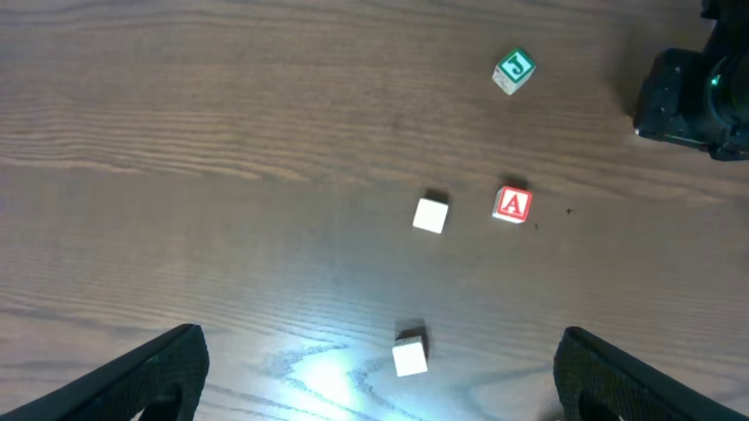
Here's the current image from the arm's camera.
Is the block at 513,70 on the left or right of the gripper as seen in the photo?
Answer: right
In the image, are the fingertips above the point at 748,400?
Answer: yes
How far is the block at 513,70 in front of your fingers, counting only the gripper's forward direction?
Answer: 0.352 m
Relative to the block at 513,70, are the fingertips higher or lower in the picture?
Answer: lower
